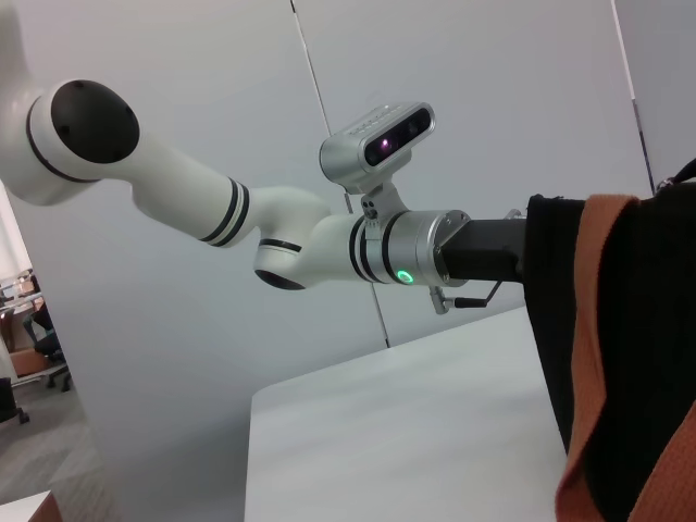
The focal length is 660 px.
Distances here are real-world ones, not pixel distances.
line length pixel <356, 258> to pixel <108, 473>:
51.9 centimetres
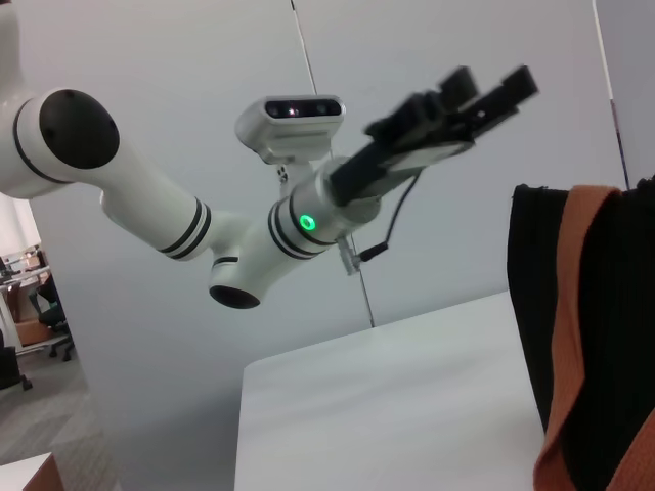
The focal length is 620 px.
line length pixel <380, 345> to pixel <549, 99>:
42.4 centimetres
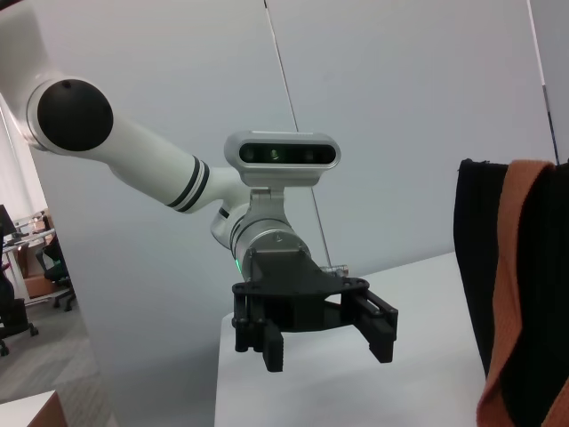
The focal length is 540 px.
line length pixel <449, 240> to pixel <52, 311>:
433.8 centimetres
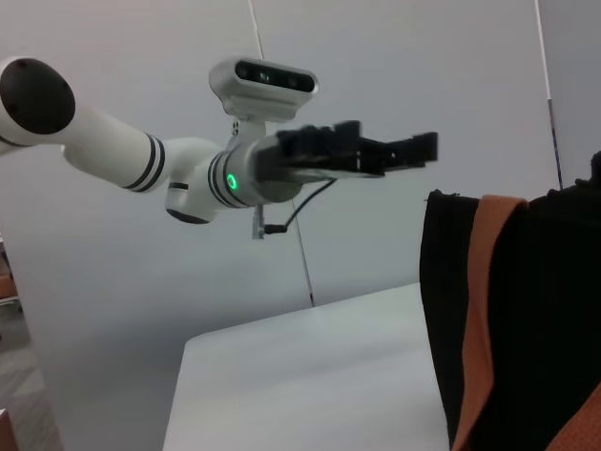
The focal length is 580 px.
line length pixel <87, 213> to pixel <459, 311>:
63.2 centimetres
